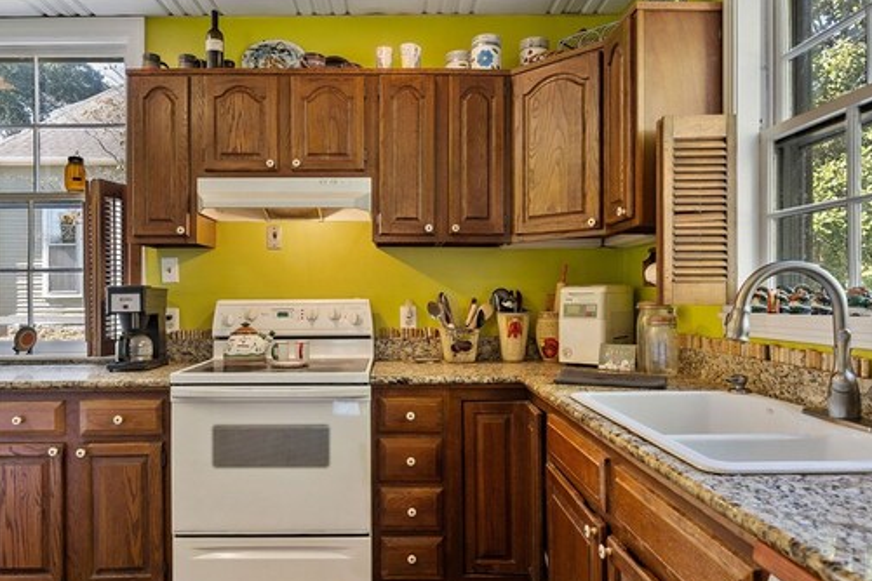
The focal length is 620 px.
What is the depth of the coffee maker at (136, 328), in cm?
268.6
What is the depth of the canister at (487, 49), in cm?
273.0
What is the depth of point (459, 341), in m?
2.834
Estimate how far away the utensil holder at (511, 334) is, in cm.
285.0
